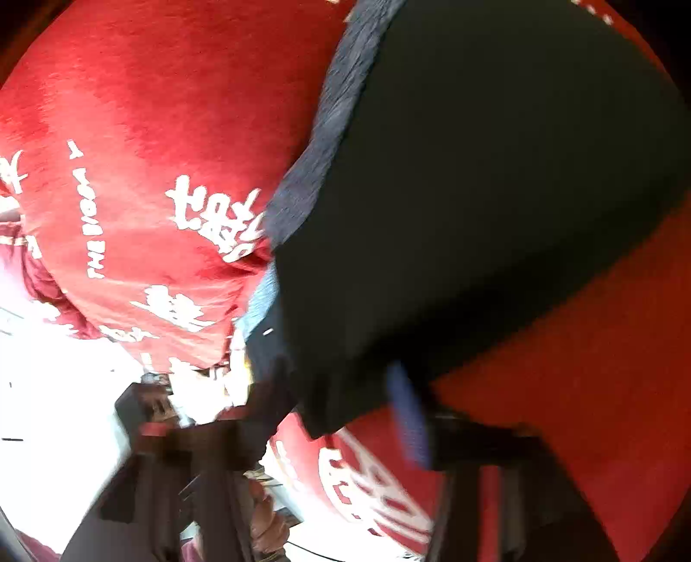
sensor-to-spot at (461, 483) distance (m) = 0.052
Distance (the spot at (455, 430), the spot at (148, 305)) (m) = 0.642
the spot at (492, 362) z-depth (m) = 0.099
camera range to the spot at (168, 144) (m) = 0.186
the spot at (148, 305) camera distance (m) = 0.496
lens-to-spot at (455, 430) distance (m) = 0.064
